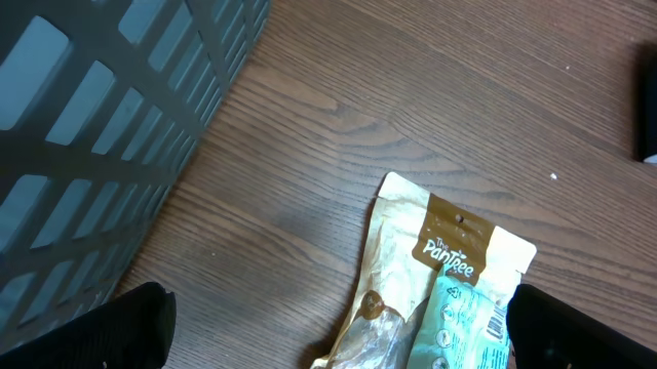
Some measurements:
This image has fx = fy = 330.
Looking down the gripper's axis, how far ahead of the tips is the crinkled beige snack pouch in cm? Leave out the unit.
16.3

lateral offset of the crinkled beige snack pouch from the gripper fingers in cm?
right 8.0

